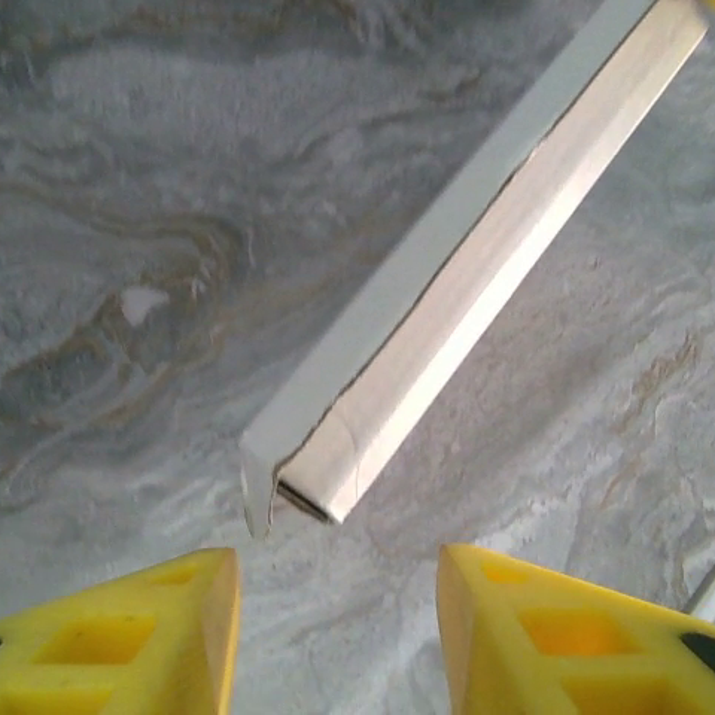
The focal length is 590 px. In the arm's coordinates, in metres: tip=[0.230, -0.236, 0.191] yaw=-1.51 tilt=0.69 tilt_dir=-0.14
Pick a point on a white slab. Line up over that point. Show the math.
White slab: at (331, 428)
Spot straight below the gripper: (273, 523)
Gap right in the image ≈ 0.006 m
Gap up in the image ≈ 0.028 m
Image right, in the arm's axes = (cos(yaw), sin(yaw)) = (cos(-1.51), sin(-1.51)) = (0.061, -0.998)
Image up, in the arm's axes = (-sin(yaw), cos(yaw)) = (0.998, 0.061)
Move = gap right × image right + gap up × image up = 0.006 × (0.061, -0.998) + 0.028 × (0.998, 0.061) = (0.028, -0.004) m
Goal = tip + move = (0.230, -0.236) + (0.028, -0.004) = (0.258, -0.240) m
Length of the move = √(0.028² + (-0.004)²) = 0.028 m
Lined up before moving (within 0.02 m)? 0.028 ≥ 0.02, so no
